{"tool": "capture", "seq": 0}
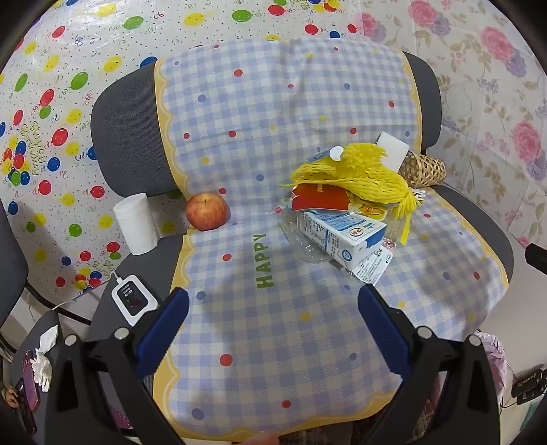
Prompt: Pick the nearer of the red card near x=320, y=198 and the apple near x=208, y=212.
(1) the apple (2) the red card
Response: (2) the red card

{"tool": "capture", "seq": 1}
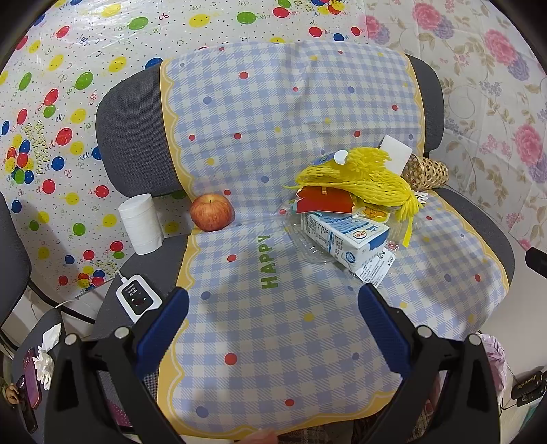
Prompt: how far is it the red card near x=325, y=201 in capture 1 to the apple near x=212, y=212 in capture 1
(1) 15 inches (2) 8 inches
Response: (2) 8 inches

